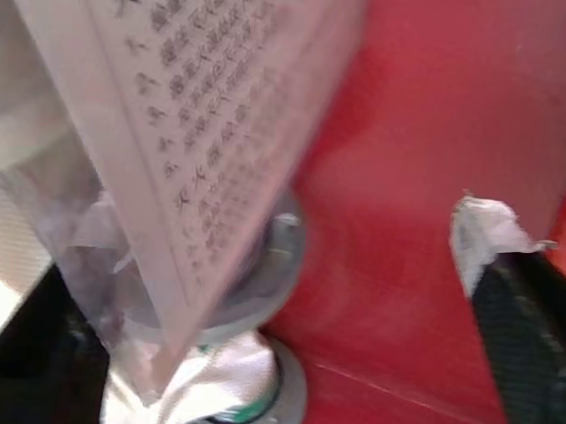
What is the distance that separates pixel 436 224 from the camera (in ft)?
0.829

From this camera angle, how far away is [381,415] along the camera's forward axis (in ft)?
1.359

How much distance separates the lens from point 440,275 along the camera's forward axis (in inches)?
11.14

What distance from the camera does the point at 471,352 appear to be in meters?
0.334
